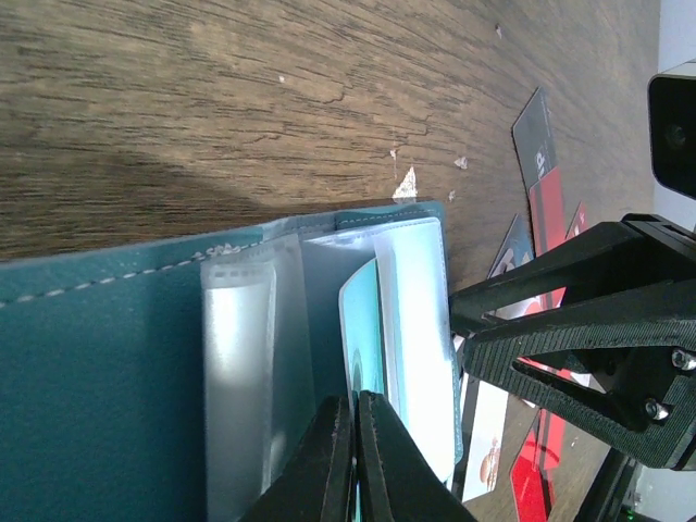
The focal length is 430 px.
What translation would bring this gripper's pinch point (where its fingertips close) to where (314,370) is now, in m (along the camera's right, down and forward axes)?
(-0.010, -0.008, 0.014)

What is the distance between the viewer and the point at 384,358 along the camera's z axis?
13.0 centimetres

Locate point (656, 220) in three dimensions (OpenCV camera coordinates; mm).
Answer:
(131, -19, 182)

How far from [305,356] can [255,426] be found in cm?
2.0

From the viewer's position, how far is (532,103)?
0.23 meters

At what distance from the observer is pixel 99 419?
0.08 meters

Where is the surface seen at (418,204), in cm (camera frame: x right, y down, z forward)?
(2.3, -2.1, 15.2)

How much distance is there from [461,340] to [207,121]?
0.433 ft

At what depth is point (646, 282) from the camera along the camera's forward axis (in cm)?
16.1

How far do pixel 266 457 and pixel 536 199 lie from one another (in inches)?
8.21

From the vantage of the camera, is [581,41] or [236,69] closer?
[236,69]

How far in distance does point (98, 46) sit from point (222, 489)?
9.1 centimetres

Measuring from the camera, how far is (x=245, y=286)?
93mm

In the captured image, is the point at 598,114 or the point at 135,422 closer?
the point at 135,422

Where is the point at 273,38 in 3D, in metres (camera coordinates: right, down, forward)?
(-0.019, -0.055, 0.103)

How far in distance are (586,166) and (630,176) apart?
186 mm

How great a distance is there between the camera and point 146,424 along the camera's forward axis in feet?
0.27

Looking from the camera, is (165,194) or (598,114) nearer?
(165,194)

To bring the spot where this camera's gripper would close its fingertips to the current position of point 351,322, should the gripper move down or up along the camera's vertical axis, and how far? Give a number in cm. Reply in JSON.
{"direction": "up", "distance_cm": 1.9}

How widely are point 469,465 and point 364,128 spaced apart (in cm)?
15.2

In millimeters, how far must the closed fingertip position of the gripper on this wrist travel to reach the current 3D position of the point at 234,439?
27

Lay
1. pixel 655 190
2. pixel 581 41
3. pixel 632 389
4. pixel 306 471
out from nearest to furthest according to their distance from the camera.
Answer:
pixel 306 471 → pixel 632 389 → pixel 581 41 → pixel 655 190

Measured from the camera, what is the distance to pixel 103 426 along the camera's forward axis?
7.7 centimetres

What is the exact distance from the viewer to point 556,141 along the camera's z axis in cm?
26.8

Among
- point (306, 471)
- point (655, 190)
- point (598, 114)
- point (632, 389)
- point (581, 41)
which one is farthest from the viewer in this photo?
point (655, 190)

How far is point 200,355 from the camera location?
0.302 feet

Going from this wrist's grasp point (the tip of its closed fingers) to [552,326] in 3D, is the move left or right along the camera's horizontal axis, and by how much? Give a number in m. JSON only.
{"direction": "right", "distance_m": 0.063}
